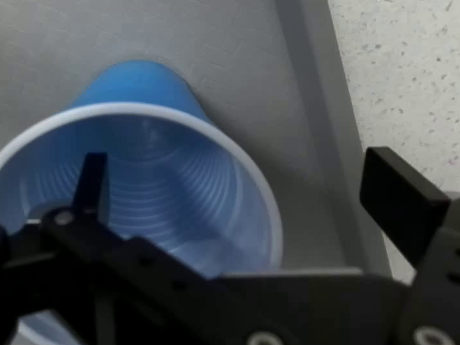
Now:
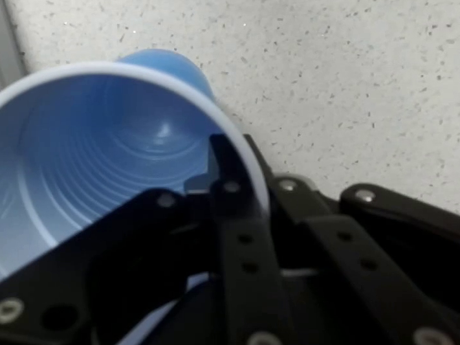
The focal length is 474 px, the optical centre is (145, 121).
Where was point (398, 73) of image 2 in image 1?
out of view
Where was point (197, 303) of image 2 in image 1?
on the gripper
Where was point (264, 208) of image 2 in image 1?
on the gripper
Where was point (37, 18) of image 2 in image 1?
[356, 19]
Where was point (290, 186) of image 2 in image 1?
on the gripper
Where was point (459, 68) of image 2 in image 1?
out of view
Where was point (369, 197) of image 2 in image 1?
on the gripper
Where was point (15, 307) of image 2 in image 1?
on the gripper
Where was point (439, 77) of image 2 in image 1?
out of view
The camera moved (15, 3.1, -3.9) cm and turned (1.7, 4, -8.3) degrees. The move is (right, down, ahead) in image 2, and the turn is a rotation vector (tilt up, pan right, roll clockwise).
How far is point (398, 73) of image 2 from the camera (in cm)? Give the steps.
Same point in image 1: out of view, so can't triangulate
Depth: about 27.5 cm
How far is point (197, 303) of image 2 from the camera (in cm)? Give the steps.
Same point in image 1: it moves with the camera, so can't triangulate
Depth: about 9.0 cm
